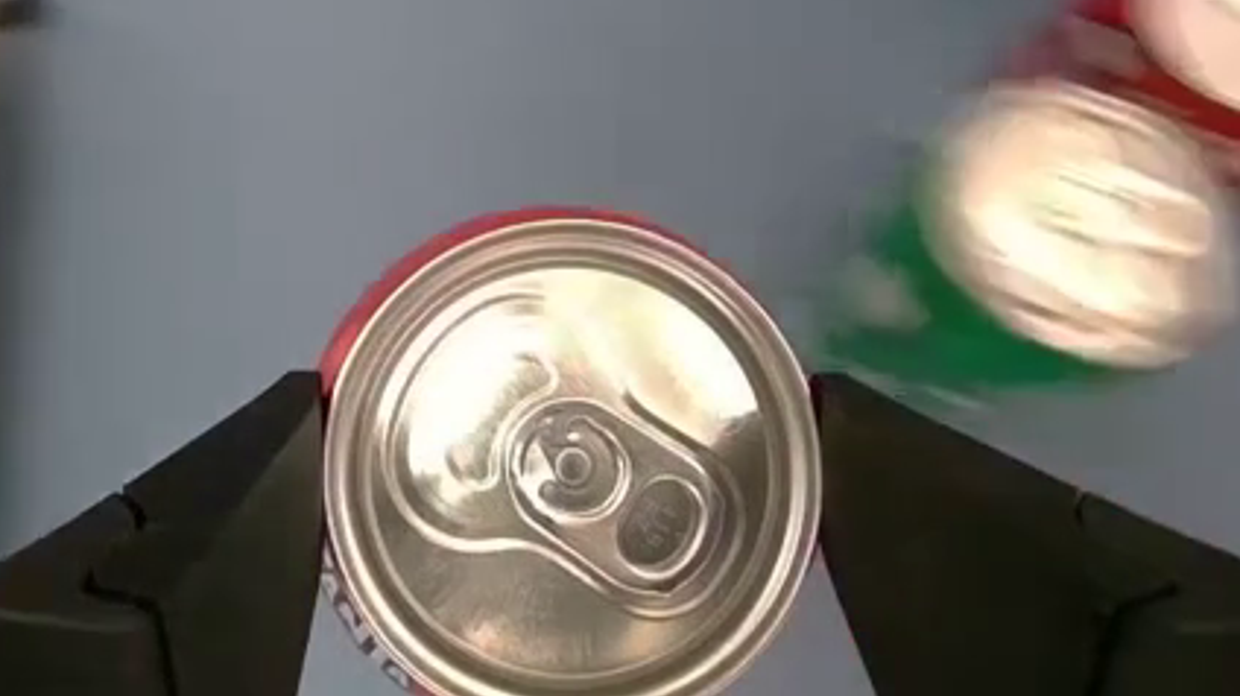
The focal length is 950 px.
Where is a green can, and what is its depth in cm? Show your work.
Pixel: (1042, 273)
Edges: (993, 90), (1048, 386)
Apparent span = √((1048 - 993)² + (386 - 90)²) = 301 px
Actual span ≈ 6.3 cm
Distance from the camera = focal length × actual span / apparent span = 950 × 6.3 / 301 = 19.9 cm
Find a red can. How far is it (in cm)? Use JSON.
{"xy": [1238, 24], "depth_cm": 19.6}
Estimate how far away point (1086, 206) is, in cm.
18.5
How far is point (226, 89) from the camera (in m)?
0.34
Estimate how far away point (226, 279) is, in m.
0.33
